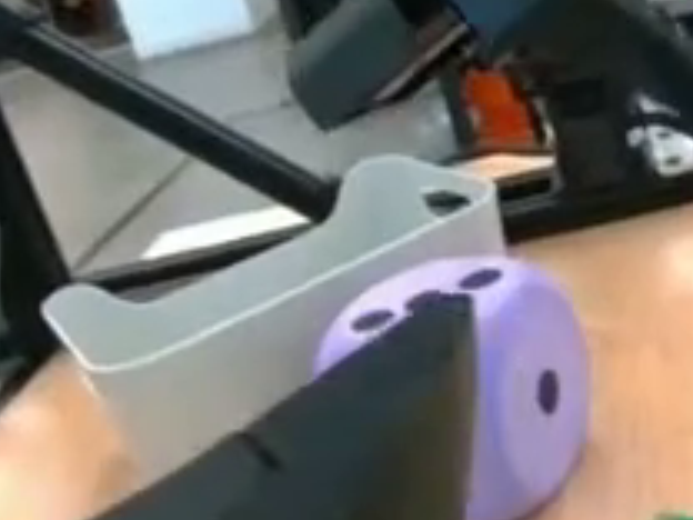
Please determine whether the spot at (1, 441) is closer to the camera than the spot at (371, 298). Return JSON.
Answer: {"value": false}
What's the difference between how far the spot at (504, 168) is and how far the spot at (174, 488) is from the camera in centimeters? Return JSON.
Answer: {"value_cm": 66.4}
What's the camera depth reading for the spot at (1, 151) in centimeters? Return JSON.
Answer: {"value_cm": 69.1}
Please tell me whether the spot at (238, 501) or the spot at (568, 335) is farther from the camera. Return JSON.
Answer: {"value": "spot at (568, 335)"}
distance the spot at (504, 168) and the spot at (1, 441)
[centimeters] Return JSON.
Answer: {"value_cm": 34.2}
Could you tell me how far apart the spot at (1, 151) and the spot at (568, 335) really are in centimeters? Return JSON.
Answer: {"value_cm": 40.8}
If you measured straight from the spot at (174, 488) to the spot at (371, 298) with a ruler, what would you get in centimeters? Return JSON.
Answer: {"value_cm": 36.1}
